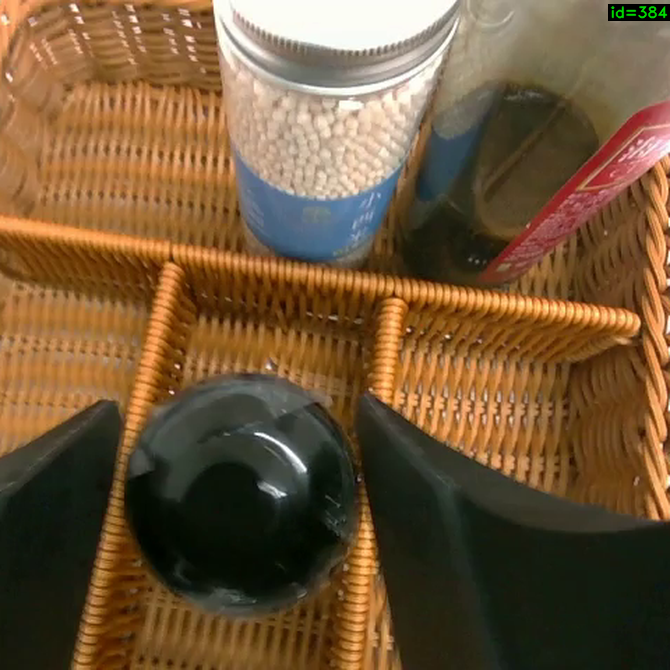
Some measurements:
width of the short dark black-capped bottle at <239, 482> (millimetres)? 49
